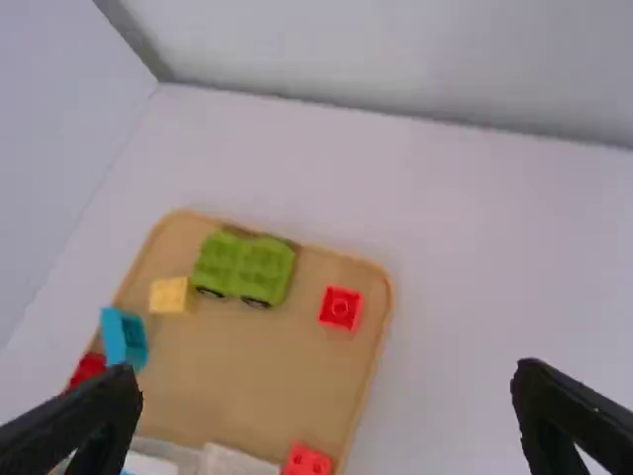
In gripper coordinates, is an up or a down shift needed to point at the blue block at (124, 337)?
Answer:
down
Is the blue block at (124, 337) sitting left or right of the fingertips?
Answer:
left
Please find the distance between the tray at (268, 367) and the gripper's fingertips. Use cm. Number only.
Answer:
26.2
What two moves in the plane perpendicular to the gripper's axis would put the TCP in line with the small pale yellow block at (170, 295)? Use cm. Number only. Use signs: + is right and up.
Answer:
[-14.9, -13.7]
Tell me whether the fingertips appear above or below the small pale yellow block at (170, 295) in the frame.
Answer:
below
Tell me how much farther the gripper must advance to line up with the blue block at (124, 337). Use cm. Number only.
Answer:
20.9
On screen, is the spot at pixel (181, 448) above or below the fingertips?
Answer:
below
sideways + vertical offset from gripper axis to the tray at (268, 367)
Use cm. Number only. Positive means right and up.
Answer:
[-5.0, -17.7]
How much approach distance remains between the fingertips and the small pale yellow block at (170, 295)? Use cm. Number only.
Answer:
24.0
